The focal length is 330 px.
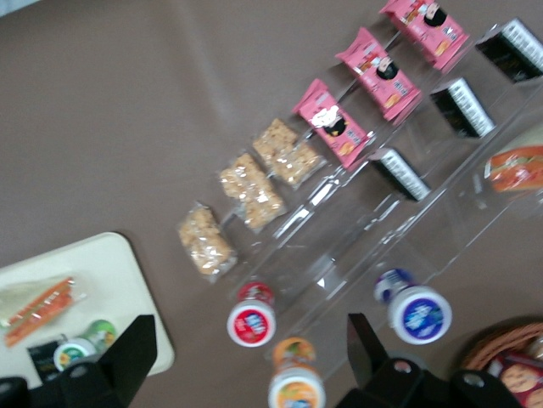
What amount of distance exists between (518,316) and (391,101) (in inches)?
17.27

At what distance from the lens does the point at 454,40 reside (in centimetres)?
44.8

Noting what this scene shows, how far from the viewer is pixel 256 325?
1.295 feet

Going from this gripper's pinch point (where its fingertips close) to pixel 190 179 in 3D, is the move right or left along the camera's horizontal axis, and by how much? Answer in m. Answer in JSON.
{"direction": "left", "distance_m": 0.132}

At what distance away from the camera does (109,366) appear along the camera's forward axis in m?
0.105

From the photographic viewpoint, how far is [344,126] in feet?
1.520

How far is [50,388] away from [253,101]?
48.7cm

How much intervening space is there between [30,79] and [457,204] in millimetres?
734

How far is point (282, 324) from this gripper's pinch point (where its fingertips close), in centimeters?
44.9

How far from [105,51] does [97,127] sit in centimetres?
12.2

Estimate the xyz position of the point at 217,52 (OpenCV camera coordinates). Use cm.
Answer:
(-9.2, -24.3, 51.9)

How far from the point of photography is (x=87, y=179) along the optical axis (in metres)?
0.552

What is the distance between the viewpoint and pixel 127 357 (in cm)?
11.2

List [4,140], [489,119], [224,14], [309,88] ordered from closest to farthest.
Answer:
[489,119] < [309,88] < [224,14] < [4,140]

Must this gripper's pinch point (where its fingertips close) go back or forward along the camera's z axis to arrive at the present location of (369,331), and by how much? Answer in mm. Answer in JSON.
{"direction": "back", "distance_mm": 35}

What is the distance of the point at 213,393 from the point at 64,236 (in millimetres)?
388

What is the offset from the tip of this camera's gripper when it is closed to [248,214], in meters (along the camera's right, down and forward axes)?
(-0.032, -0.038, 0.351)

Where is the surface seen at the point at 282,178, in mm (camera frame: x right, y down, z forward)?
(10, -39, 504)

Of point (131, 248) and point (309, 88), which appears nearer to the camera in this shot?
point (309, 88)

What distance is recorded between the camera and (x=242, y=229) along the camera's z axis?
551 millimetres

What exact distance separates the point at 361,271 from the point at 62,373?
0.510 m

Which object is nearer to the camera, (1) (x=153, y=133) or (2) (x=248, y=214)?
(2) (x=248, y=214)

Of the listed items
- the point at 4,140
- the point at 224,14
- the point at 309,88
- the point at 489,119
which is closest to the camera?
the point at 489,119

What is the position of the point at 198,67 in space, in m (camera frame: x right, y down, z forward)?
(-0.124, -0.220, 0.523)

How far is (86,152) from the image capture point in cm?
54.6

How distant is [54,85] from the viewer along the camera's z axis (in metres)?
0.533
